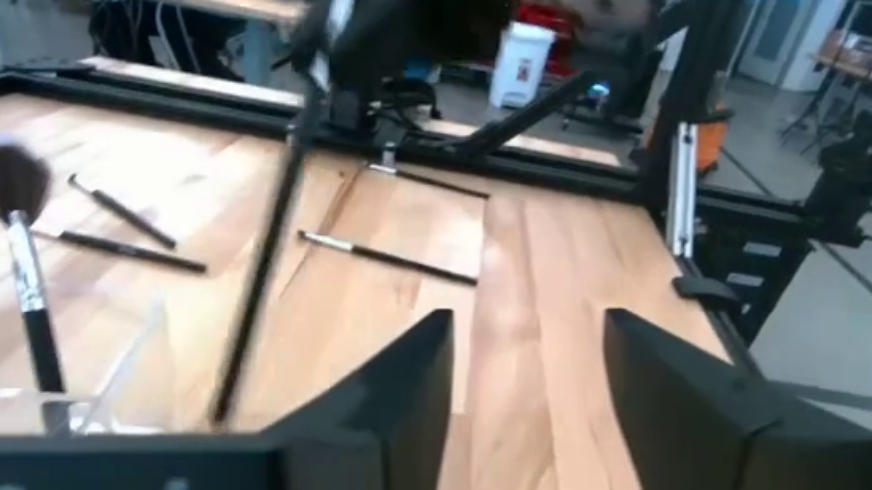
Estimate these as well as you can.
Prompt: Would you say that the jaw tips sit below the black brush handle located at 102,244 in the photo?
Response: Yes

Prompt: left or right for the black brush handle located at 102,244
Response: Left

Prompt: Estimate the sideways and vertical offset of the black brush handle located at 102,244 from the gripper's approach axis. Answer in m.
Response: Left: 0.280 m; down: 0.065 m

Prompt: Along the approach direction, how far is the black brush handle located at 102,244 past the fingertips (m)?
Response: 0.240 m

